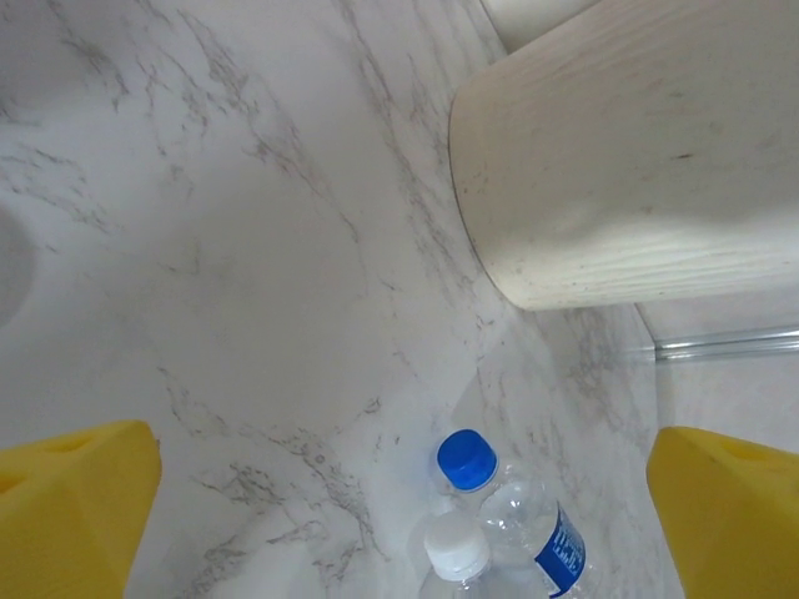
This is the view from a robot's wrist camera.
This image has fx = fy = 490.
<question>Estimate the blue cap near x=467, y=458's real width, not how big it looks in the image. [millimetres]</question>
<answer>About 29 mm</answer>
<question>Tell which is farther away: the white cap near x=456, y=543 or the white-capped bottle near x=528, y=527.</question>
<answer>The white-capped bottle</answer>
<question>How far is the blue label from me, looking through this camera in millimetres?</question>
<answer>About 282 mm</answer>
